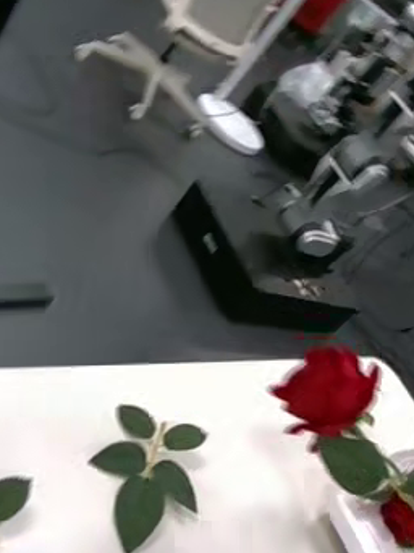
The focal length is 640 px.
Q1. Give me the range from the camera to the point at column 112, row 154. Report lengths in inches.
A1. 106.4 inches

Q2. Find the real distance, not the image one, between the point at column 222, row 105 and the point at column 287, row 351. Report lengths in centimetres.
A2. 184.9 centimetres

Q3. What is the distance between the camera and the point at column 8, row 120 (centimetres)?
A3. 239.1 centimetres

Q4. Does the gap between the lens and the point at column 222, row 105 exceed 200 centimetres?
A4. yes

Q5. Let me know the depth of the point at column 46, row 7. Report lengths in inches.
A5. 130.7 inches

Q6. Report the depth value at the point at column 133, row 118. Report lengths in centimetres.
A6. 306.9 centimetres

